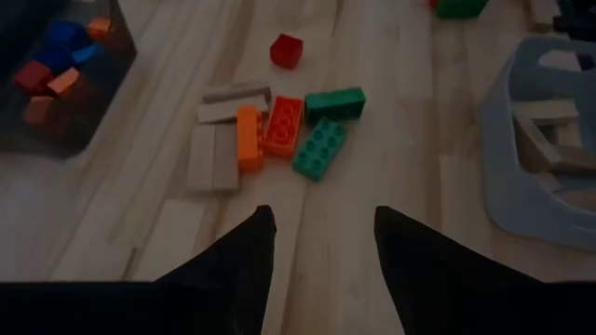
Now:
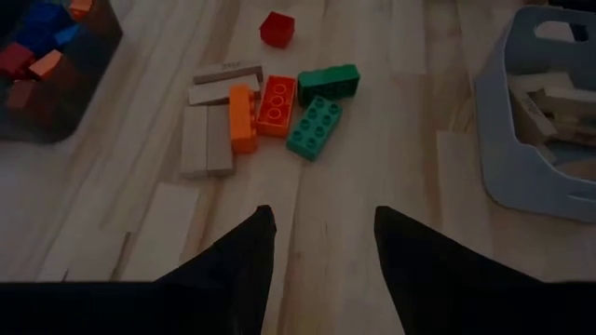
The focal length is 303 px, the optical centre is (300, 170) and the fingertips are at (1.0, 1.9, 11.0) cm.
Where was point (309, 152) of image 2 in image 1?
[314, 173]
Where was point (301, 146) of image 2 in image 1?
[306, 167]
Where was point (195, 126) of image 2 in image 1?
[202, 144]
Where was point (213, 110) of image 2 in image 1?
[221, 129]
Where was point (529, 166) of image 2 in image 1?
[532, 194]
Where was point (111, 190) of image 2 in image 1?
[119, 205]
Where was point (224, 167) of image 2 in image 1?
[230, 186]
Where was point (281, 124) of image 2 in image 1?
[288, 144]
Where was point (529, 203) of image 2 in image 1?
[532, 230]
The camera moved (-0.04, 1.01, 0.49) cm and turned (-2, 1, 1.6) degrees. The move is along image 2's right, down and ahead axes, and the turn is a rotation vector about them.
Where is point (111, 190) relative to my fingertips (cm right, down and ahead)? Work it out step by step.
Match in image 1: (119, 205)
Lens distortion: small
Without the rotation = (119, 205) rotated by (2, -1, -1.6) degrees = (113, 200)
Disparity in y = 200 - 190 = 10 px
Pixels from centre = 200 - 170 = 30 px
Depth = (focal length · move down - pixels from centre · move ahead) / disparity = (303 · 1.01 - 30 · 0.49) / 10 = (306.03 - 14.7) / 10 = 291.33 / 10 = 29.1 cm
Right of the camera ≈ -18.4 cm
Down from the camera ≈ 1.9 cm
Offset = (right, down, depth) - fingertips = (-18.4, 1.9, 29.1) - (1.0, 1.9, 11.0) = (-19.4, 0.0, 18.1) cm
Between the fingers? no
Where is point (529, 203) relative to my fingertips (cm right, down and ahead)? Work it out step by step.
Match in image 1: (532, 230)
Lens distortion: small
Without the rotation = (532, 230) rotated by (2, -1, -1.6) degrees = (524, 212)
Disparity in y = 212 - 203 = 9 px, too small to triangulate
Estimated depth ≈ 27.1 cm
Right of the camera ≈ 20.8 cm
Down from the camera ≈ 3.0 cm
Offset = (right, down, depth) - fingertips = (20.8, 3.0, 27.1) - (1.0, 1.9, 11.0) = (19.8, 1.1, 16.1) cm
Between the fingers? no
